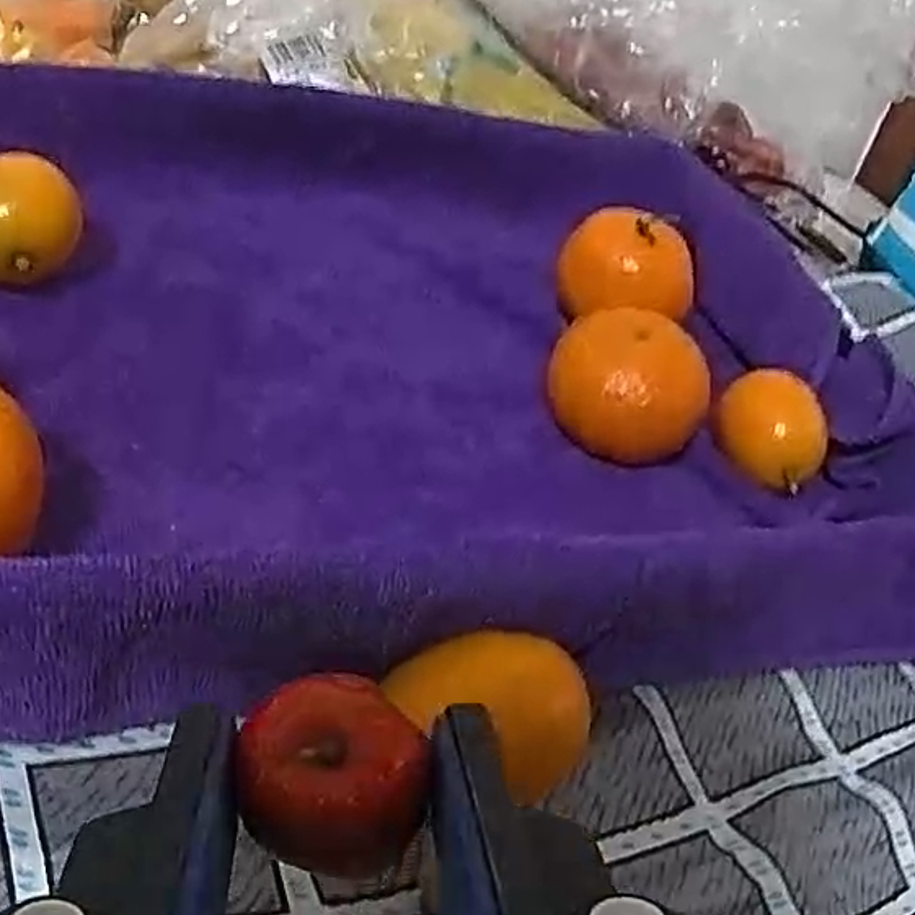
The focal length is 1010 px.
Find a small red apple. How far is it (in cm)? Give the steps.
Location: (333, 783)
Opposite edges: (332, 672), (332, 878)
Apparent span = 878 - 672 = 206 px
True span ≈ 2.4 cm
Depth = focal length · true span / apparent span = 1010 · 2.4 / 206 = 11.8 cm
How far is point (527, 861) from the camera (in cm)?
8.8
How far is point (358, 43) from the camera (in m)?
0.349
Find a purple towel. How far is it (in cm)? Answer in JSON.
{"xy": [284, 359], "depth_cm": 25.0}
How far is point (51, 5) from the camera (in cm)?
32.2
